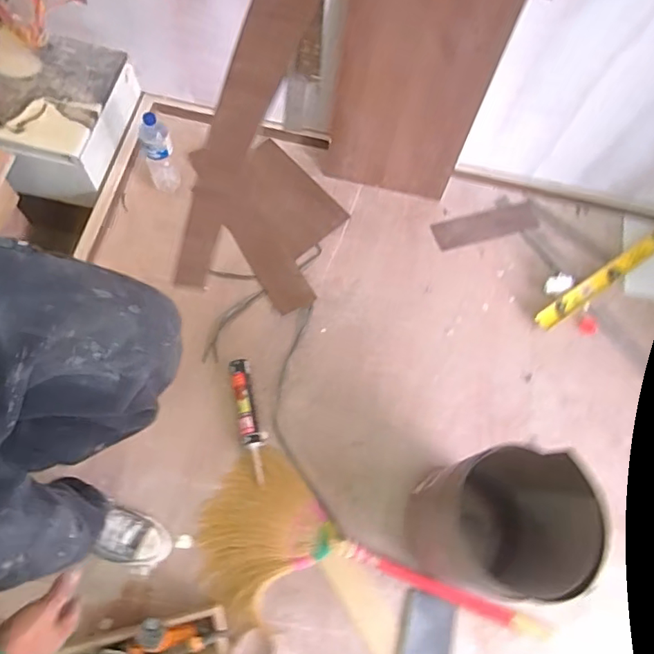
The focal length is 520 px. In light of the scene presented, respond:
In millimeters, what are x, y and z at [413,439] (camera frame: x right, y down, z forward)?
(213, 276, 1279)

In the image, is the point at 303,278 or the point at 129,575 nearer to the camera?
the point at 129,575

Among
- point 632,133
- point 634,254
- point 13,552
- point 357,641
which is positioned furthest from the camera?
point 634,254

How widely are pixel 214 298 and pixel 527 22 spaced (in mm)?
953

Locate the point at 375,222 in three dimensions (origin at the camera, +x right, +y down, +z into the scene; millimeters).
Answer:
(136, -297, 1478)

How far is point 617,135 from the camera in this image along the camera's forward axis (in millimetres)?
1273

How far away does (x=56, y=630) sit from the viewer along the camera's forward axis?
23.48 inches

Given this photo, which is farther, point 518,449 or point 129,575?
point 129,575

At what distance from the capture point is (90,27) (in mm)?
1359

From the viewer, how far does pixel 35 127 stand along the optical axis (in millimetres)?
1307

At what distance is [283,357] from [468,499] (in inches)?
21.89

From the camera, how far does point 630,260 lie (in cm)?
144.0

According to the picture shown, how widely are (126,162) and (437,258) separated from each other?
921 mm

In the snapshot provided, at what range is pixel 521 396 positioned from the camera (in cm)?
131.6

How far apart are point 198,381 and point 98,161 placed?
652mm

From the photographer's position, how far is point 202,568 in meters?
1.14

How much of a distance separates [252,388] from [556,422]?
0.75 meters

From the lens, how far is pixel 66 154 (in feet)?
4.28

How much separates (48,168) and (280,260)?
64.7 centimetres

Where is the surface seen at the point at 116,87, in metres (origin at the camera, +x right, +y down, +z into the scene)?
(-0.572, -0.651, 1.415)

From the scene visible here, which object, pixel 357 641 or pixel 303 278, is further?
pixel 303 278

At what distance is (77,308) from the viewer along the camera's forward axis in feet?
1.96

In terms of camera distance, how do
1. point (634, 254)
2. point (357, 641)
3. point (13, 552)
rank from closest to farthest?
point (13, 552)
point (357, 641)
point (634, 254)
